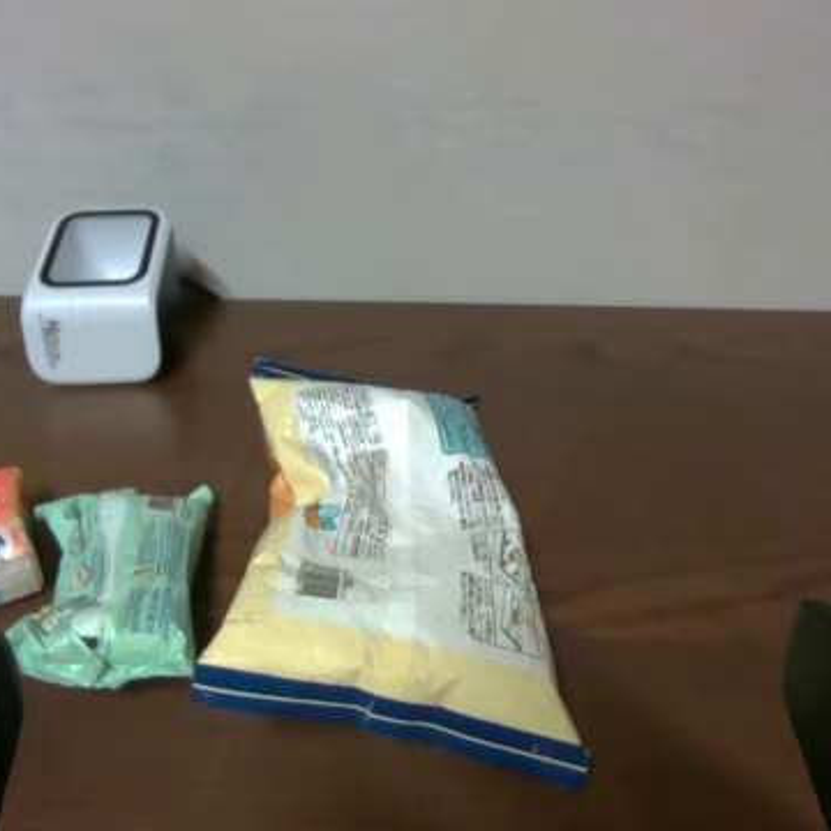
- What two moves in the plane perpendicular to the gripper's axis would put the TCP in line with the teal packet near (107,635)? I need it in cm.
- left by 10.4 centimetres / down by 11.9 centimetres
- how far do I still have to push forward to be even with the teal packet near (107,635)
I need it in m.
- 0.144 metres
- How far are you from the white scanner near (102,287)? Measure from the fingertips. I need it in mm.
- 444 millimetres
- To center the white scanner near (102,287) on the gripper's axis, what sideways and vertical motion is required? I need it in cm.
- left by 18.5 centimetres / down by 5.6 centimetres
